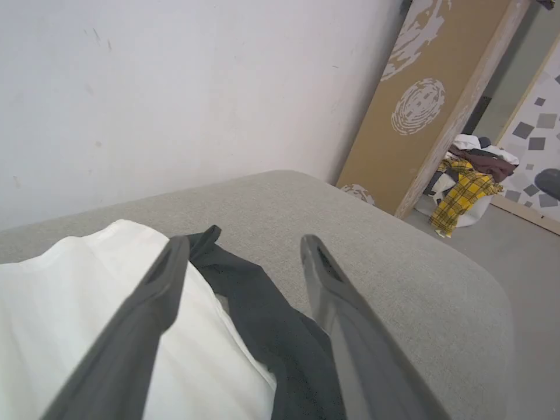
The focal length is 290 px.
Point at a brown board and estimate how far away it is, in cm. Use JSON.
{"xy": [425, 99], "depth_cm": 85.2}
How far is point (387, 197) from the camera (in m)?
1.00
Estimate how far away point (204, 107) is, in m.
0.60
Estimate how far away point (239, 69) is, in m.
0.61
